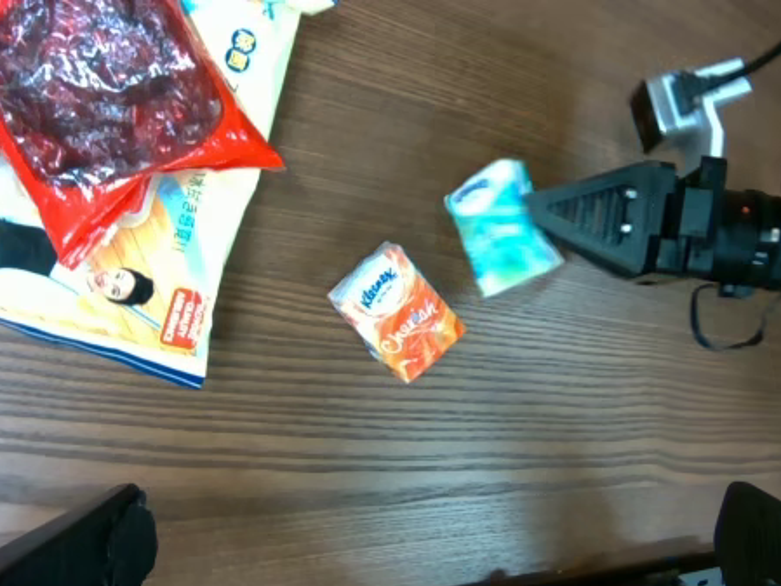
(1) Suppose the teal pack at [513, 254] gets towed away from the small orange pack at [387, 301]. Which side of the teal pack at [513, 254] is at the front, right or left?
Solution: right
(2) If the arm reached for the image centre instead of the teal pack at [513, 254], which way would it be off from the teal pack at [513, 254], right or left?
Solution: left
